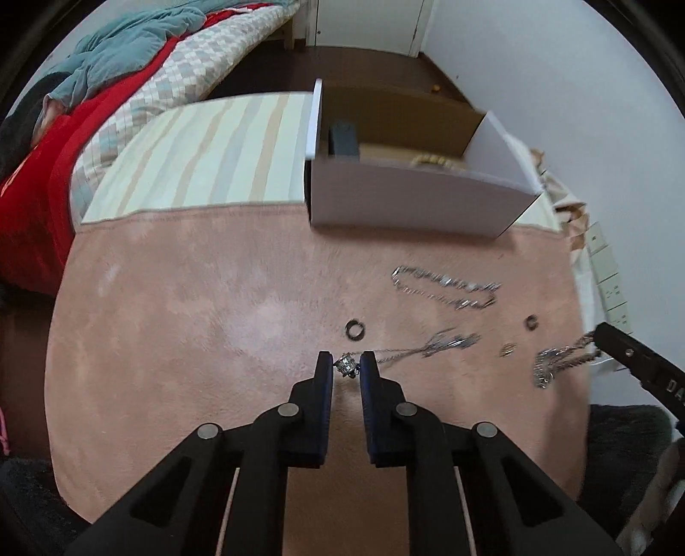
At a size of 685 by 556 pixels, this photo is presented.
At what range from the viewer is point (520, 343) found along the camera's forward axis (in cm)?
18.5

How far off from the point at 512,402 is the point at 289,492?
17.9 centimetres

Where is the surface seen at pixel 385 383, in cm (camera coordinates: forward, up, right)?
(9.2, -3.5, 1.5)

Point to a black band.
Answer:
(342, 139)

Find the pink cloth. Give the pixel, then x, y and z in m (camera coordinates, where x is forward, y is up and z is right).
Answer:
[192,308], at (0.169, -0.013, -0.111)

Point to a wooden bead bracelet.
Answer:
[432,160]

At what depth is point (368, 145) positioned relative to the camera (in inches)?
9.75

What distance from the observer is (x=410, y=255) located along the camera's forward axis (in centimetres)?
20.3

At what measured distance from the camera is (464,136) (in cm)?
23.3

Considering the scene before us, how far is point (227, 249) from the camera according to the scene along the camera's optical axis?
189mm

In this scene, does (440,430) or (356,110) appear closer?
(440,430)

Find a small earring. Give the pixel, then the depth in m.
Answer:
(507,350), 0.182 m

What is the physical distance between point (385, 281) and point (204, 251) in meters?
0.143

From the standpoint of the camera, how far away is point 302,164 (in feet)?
0.755

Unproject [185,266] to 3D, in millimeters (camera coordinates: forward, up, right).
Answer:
(180, 19, -126)

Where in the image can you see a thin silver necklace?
(446, 342)

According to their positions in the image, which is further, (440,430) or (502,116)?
(502,116)

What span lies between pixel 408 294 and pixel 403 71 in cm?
191.6

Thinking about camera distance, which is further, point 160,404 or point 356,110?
point 356,110

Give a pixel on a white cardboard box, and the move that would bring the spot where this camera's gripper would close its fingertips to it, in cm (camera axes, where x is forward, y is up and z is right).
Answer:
(411, 204), offset (5.1, 9.7, 4.9)

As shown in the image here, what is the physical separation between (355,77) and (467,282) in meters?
1.588

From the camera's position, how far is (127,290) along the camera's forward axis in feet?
0.542

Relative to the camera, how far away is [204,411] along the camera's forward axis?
0.471 feet
